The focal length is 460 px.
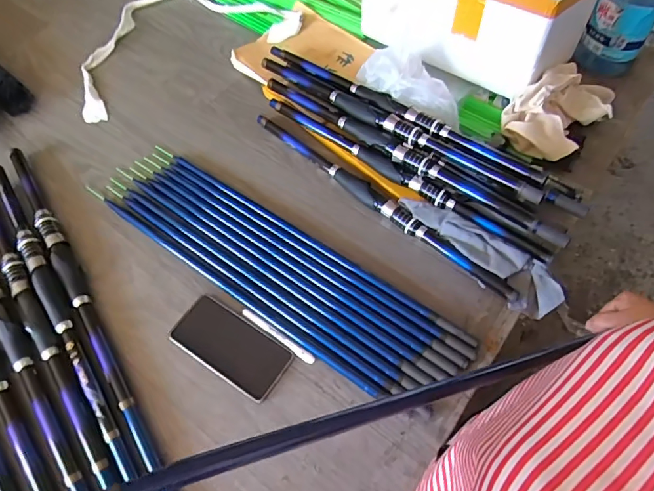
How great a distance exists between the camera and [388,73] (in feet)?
2.319

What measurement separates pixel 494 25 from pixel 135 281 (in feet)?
2.150

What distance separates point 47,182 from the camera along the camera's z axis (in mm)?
794

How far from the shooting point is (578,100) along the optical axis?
0.720m

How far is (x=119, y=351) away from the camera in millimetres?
632

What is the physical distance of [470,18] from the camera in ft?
2.252

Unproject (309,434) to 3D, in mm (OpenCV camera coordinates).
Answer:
(-11, 126, 305)

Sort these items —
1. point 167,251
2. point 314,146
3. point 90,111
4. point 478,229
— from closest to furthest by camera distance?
point 478,229, point 167,251, point 314,146, point 90,111

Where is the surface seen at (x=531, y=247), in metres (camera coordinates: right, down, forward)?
(0.282, 0.002, 0.606)

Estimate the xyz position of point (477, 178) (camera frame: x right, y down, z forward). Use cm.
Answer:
(21.6, -9.5, 63.5)

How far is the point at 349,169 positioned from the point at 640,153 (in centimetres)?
153.7

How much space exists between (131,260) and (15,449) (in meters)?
0.266

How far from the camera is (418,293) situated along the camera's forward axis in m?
0.633

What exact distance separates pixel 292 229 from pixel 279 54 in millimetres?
352

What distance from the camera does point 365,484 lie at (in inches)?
20.54

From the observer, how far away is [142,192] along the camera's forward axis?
76.3 centimetres

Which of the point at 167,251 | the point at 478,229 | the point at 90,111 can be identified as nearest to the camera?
the point at 478,229

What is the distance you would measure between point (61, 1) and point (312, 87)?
677 mm

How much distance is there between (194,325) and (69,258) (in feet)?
0.739

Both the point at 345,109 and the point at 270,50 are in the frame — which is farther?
the point at 270,50

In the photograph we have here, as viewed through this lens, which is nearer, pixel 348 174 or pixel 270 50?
pixel 348 174

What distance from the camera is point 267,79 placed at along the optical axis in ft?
2.735

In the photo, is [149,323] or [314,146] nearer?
[149,323]
